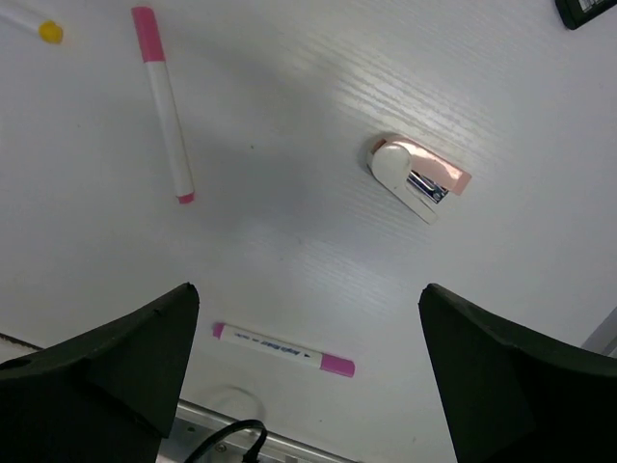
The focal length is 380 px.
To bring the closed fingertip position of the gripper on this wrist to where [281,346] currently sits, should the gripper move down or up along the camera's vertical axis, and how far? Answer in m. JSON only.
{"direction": "down", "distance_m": 0.069}

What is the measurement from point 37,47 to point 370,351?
12.62 inches

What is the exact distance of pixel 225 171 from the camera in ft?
0.866

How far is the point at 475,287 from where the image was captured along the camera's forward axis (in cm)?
29.7

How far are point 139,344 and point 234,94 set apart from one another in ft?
0.626

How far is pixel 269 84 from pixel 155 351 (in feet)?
0.620

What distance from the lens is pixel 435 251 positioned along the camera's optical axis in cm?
28.5

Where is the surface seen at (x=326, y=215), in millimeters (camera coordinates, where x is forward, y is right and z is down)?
(275, 8, -15)

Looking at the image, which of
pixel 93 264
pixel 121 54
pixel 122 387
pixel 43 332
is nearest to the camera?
pixel 122 387

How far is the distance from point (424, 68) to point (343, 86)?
2.05 inches

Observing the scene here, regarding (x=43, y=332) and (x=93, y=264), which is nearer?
(x=93, y=264)

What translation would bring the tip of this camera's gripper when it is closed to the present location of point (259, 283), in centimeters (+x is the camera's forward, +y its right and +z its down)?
(14.8, -4.1, 1.5)

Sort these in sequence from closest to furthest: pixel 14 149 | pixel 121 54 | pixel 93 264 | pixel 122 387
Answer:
pixel 122 387, pixel 121 54, pixel 14 149, pixel 93 264

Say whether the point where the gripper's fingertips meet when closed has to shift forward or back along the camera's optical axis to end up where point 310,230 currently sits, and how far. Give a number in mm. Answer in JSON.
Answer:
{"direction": "forward", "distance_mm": 131}

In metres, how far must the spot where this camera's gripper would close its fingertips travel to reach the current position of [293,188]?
0.132

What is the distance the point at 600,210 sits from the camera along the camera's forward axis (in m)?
0.272

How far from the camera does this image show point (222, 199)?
0.272 meters

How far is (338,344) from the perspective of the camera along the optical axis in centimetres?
31.7

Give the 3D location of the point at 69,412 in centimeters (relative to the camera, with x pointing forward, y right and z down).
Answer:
(6.9, -4.5, 3.3)

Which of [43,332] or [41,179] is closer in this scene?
[41,179]

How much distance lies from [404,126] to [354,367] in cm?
20.0

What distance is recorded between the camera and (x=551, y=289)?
297 millimetres

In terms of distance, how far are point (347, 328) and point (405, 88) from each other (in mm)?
186

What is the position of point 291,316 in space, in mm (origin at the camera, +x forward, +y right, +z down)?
(308, -19, 65)

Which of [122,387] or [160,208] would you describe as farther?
[160,208]

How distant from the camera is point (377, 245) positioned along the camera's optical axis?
28.4 cm

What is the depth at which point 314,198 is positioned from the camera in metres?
0.271
